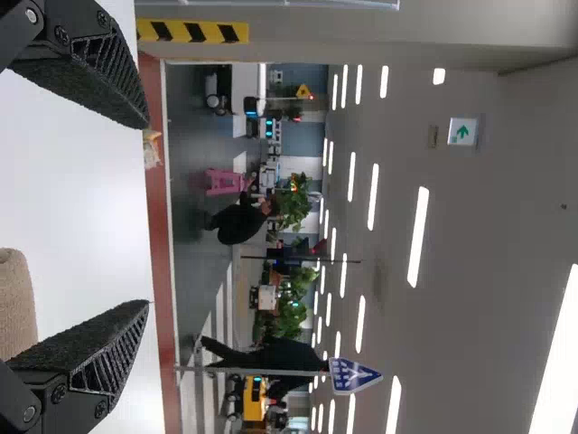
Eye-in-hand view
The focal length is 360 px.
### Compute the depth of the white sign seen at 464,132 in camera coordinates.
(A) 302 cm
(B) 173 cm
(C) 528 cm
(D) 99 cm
A

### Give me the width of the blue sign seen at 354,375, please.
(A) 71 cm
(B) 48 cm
B

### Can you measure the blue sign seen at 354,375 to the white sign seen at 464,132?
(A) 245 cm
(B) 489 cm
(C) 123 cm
A

